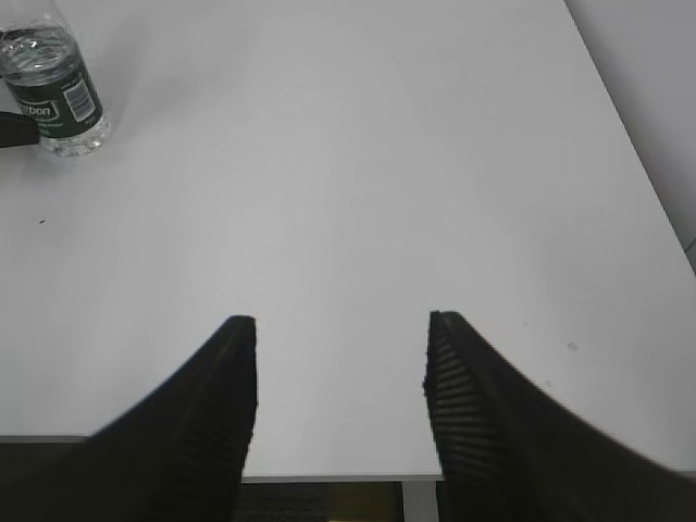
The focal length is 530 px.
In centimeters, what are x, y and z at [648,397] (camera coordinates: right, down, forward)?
(21.3, 11.2, 38.5)

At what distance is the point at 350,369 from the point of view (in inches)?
14.96

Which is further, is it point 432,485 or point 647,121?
point 647,121

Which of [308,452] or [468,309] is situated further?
[468,309]

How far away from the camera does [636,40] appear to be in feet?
1.933

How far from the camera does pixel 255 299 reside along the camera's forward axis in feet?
1.335

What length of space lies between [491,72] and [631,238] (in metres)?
0.247

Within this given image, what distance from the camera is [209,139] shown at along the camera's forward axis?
0.502 metres

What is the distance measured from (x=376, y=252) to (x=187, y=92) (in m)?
0.261

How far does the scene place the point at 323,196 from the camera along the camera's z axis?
47.5 centimetres

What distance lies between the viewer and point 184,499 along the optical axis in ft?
0.227

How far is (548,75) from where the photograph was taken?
612 mm

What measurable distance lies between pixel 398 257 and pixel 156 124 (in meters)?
0.263

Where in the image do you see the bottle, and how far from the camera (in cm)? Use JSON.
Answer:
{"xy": [54, 94], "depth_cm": 43.2}

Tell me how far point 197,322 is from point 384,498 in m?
0.186

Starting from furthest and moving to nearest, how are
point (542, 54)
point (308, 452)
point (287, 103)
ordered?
point (542, 54) > point (287, 103) > point (308, 452)

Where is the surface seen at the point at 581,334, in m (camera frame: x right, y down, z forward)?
(0.177, 0.072, 0.412)

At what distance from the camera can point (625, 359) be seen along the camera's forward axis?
402 mm
